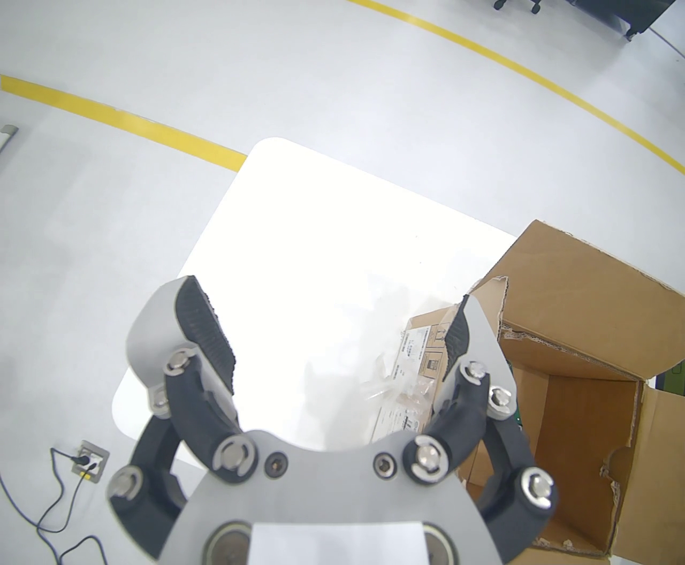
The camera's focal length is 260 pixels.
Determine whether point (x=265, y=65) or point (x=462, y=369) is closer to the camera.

point (x=462, y=369)

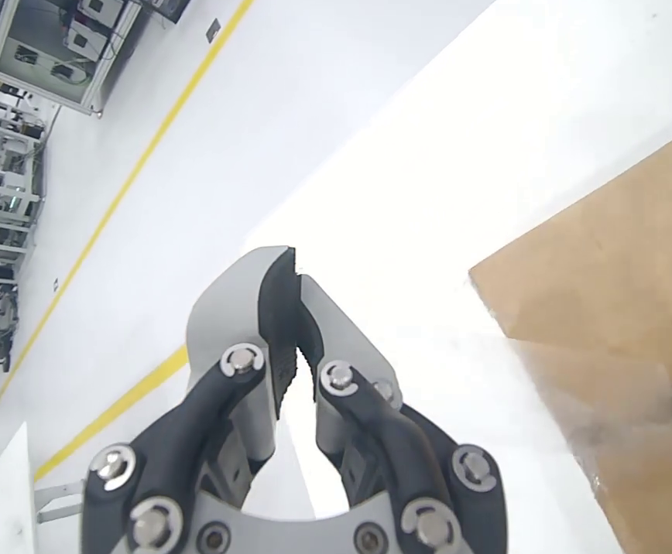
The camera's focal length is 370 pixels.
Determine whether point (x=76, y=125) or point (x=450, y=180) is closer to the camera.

point (x=450, y=180)

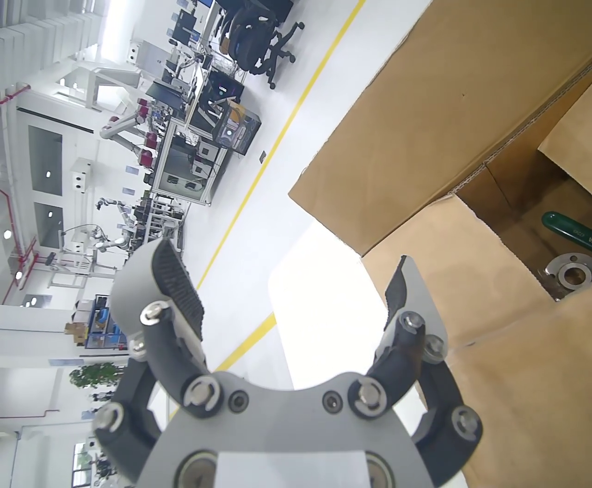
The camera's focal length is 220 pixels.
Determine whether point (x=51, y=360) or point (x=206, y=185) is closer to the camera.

point (x=206, y=185)

